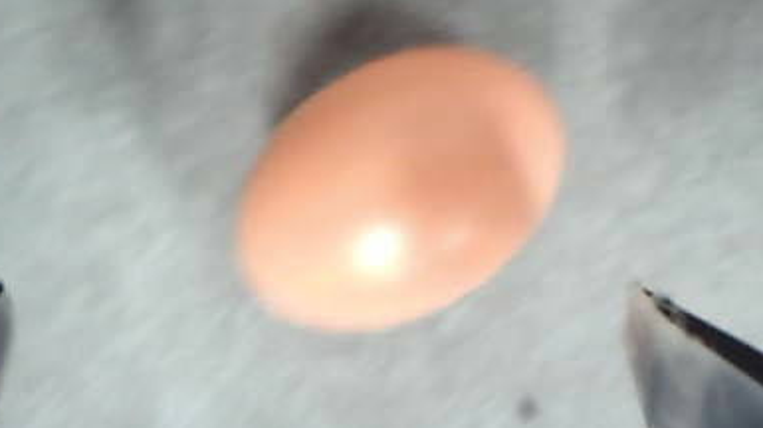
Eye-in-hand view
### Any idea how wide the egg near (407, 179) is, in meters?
I'd put it at 0.041 m.

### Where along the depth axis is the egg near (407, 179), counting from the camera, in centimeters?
Close to 13.9 cm.

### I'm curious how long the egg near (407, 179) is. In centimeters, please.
close to 5.9 cm

